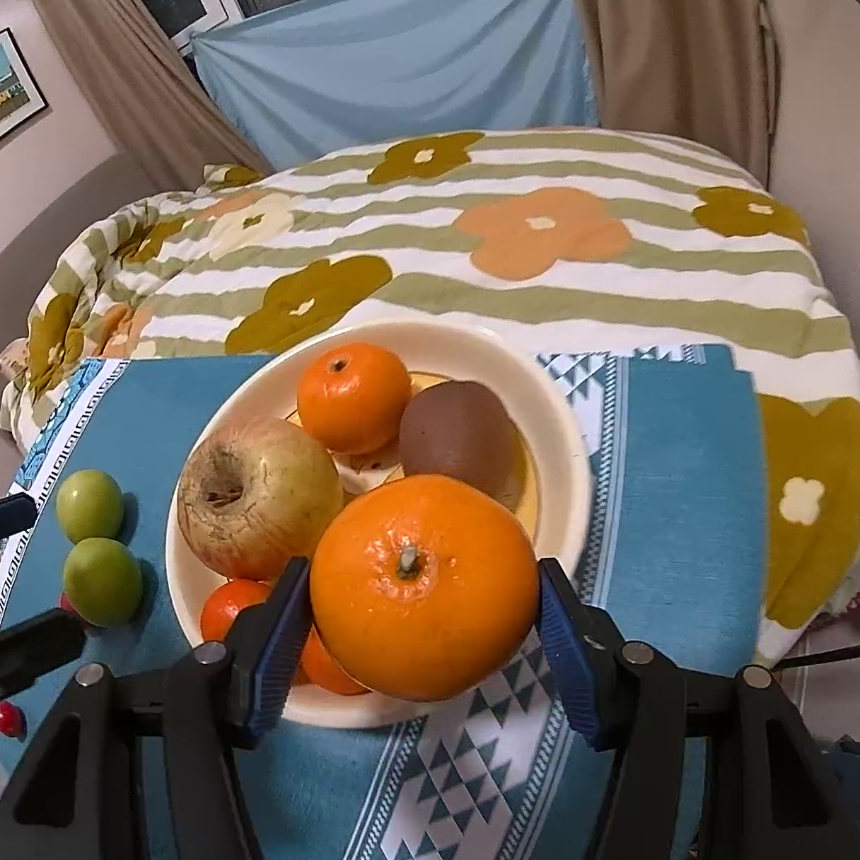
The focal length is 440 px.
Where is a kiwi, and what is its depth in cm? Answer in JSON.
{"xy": [456, 428], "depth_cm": 17.3}
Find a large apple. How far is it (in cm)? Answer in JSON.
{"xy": [260, 492], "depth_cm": 15.1}
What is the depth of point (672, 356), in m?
0.211
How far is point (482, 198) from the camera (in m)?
0.688
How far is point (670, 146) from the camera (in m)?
0.679
